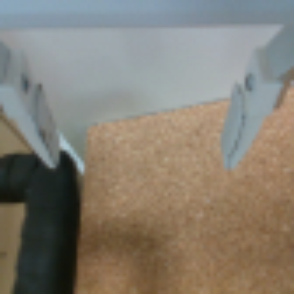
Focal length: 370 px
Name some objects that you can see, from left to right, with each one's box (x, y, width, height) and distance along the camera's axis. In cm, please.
1. black foam tube: [0, 154, 80, 140]; 19.3 cm
2. brown cork board: [77, 98, 217, 196]; 36.5 cm

